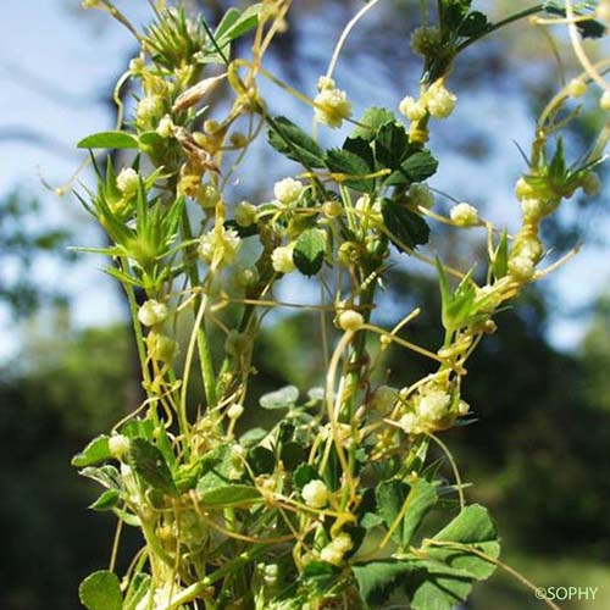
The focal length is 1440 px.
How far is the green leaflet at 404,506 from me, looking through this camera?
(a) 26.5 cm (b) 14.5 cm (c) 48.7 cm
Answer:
(a)
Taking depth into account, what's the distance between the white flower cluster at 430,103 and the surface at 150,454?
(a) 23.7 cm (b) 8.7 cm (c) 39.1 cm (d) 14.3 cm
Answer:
(b)
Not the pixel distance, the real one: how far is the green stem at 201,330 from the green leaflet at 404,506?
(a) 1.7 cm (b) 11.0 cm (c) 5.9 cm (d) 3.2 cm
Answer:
(c)
